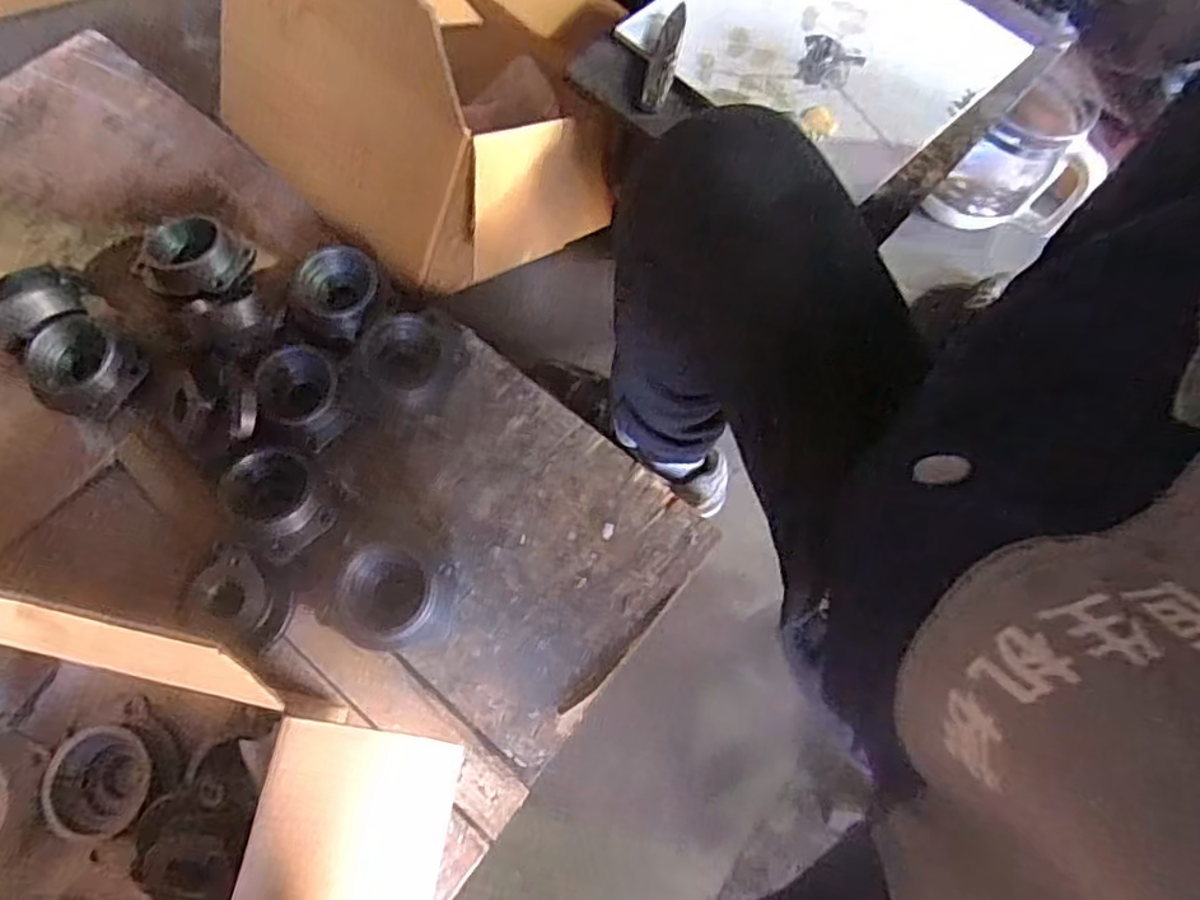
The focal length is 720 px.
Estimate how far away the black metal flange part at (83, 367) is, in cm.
72.9
